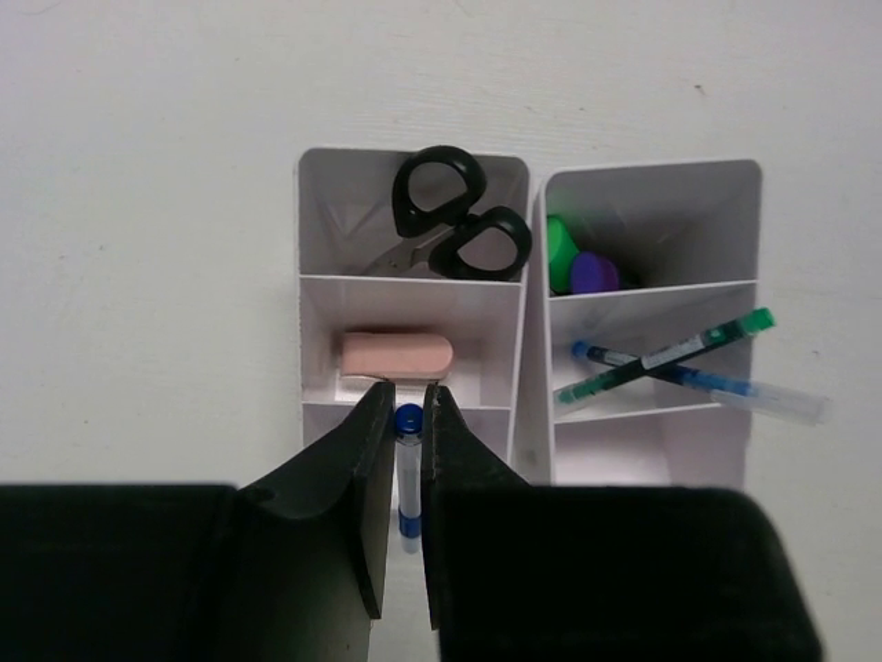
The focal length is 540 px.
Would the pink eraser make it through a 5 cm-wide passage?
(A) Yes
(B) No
A
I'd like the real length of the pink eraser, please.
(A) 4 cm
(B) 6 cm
B
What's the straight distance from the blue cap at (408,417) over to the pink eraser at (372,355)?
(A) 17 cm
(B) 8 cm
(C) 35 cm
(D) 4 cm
A
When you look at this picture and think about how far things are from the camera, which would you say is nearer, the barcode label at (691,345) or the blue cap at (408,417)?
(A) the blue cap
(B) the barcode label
A
